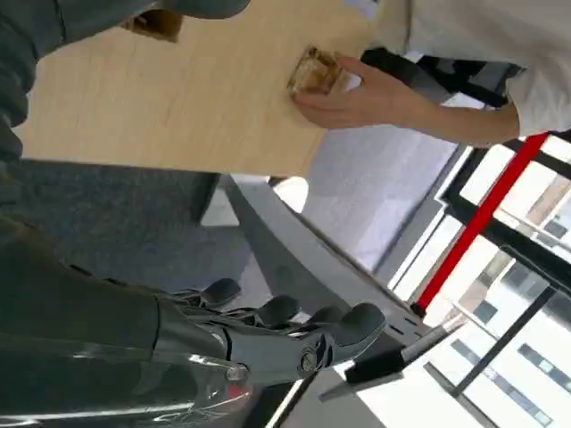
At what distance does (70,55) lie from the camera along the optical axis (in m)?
0.361

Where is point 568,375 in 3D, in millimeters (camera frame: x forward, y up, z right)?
(3046, -1285, 2245)

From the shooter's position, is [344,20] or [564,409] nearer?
[344,20]

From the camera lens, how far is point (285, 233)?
1.484m

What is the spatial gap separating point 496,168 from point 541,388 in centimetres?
187.8

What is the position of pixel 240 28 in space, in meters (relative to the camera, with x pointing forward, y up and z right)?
(0.468, 0.226, -0.055)

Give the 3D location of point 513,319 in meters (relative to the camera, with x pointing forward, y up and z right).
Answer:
(3.272, -0.899, 1.937)

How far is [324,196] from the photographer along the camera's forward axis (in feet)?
7.425

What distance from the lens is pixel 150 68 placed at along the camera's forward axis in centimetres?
41.9

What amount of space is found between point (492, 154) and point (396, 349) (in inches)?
116.16

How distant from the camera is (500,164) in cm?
341.0

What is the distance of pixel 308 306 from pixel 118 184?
2.499 feet

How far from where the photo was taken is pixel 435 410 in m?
3.143

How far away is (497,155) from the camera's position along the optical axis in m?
3.421

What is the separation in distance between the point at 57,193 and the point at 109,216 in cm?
20.0

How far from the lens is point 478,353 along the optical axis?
3432 mm

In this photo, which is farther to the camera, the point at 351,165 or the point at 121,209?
the point at 351,165

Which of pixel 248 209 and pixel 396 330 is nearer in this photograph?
pixel 396 330

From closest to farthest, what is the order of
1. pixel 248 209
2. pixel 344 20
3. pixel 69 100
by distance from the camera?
pixel 69 100 < pixel 344 20 < pixel 248 209

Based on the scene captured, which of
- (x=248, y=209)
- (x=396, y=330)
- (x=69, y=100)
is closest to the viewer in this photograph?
(x=69, y=100)

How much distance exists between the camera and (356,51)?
0.643m

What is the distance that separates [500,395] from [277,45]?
384.3 centimetres

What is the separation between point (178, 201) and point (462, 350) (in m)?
3.143
